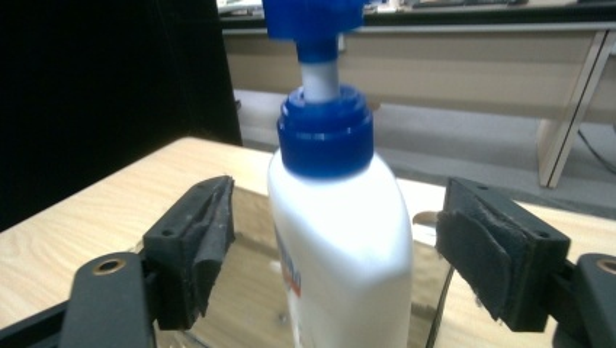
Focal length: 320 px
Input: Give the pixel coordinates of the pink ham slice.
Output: Not in frame
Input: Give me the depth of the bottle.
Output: 103 mm
